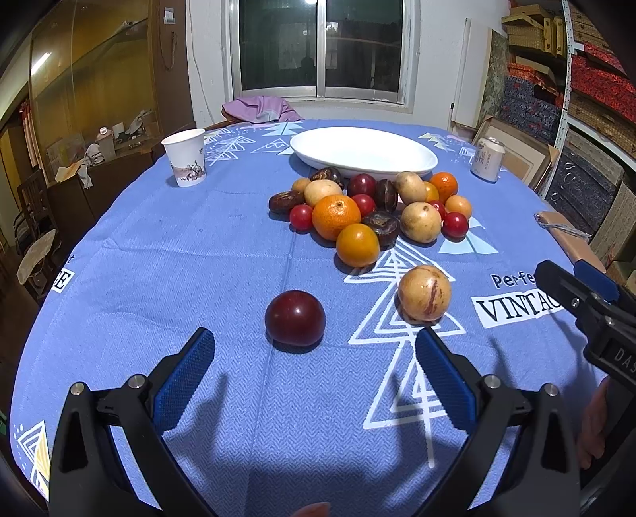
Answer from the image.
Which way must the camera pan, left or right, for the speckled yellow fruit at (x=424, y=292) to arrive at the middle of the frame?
right
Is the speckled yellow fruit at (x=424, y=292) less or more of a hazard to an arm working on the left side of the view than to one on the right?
less
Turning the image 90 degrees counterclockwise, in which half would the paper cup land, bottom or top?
bottom
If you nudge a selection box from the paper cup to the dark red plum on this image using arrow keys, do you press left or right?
right
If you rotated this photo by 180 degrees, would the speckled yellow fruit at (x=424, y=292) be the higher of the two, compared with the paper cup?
yes
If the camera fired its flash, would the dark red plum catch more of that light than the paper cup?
yes
